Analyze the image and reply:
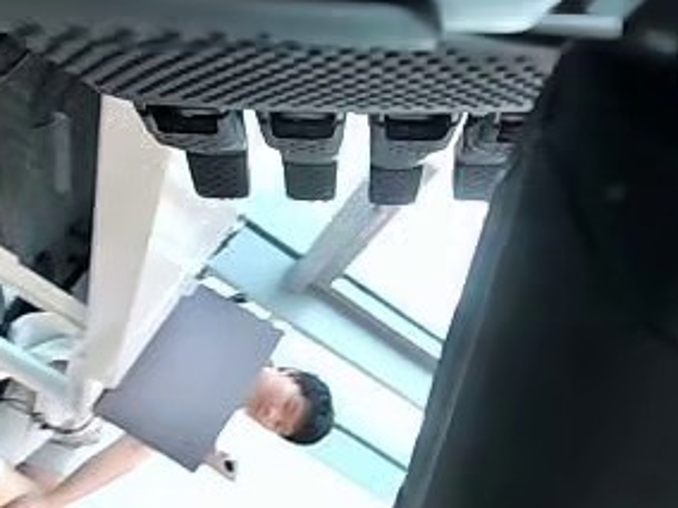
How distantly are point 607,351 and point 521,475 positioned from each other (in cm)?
1.1

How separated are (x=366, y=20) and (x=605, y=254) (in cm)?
2.3

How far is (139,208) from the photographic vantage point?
446 millimetres

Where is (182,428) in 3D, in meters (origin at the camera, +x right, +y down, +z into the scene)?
(-0.311, 0.348, 1.408)

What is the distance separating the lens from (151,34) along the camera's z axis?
0.057m

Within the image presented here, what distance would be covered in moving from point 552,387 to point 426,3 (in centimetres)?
2.7

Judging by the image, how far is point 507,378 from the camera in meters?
0.048

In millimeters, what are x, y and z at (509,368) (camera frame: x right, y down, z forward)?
(12, 8, 47)

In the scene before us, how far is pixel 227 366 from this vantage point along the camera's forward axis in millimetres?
1459

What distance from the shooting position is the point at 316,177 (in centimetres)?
16.9

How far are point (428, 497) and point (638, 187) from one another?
0.028 metres

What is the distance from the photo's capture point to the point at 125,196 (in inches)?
17.51

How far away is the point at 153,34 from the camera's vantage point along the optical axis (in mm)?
57

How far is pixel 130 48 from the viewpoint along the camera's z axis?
0.252 ft

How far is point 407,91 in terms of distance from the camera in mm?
87

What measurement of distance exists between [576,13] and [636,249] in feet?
0.057

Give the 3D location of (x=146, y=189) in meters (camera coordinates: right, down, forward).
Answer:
(-0.110, -0.036, 0.421)
